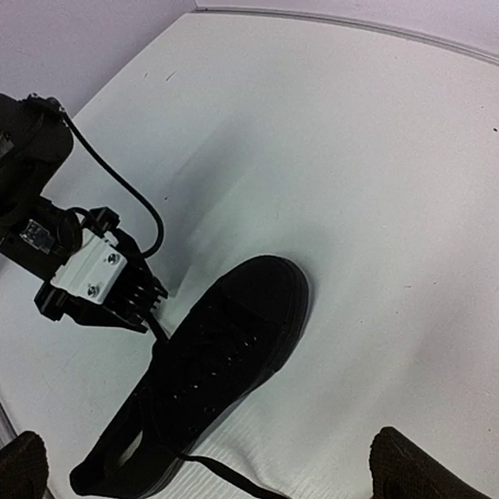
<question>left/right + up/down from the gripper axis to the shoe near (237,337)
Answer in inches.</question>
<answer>right by 0.7 inches, then down by 3.3 inches</answer>
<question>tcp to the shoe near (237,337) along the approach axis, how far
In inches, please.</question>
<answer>~6.4 inches</answer>
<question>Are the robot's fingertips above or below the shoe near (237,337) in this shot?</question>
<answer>below</answer>
